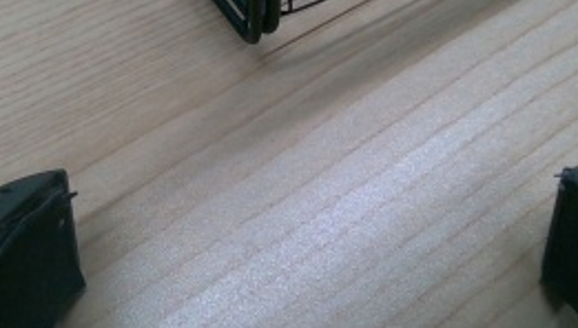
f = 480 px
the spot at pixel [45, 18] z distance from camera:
12 cm
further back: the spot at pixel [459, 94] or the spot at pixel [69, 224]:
the spot at pixel [459, 94]
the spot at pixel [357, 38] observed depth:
12 cm
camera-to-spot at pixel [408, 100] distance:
12 cm
